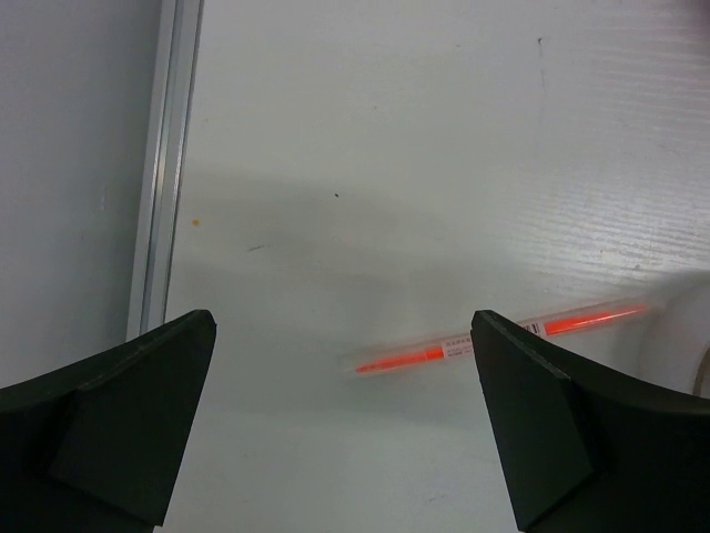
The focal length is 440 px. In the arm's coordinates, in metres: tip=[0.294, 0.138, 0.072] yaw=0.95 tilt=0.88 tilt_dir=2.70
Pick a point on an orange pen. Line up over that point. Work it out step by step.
Orange pen: pixel (580, 319)
Going straight down, the gripper lands at: (378, 300)
Gap right in the picture ≈ 0.096 m
Gap up in the picture ≈ -0.007 m
Picture right, in the arm's axes = (cos(yaw), sin(yaw)) = (cos(0.95), sin(0.95)) = (0.582, 0.813)
Picture up, in the arm's axes = (-sin(yaw), cos(yaw)) = (-0.813, 0.582)
Move = gap right · picture right + gap up · picture up = 0.096 · (0.582, 0.813) + (-0.007) · (-0.813, 0.582) = (0.062, 0.074) m
New position = tip + move = (0.294, 0.138) + (0.062, 0.074) = (0.356, 0.212) m
Distance to move = √(0.062² + 0.074²) = 0.097 m
Lined up to begin with (within 0.02 m)? 0.097 ≥ 0.02, so no
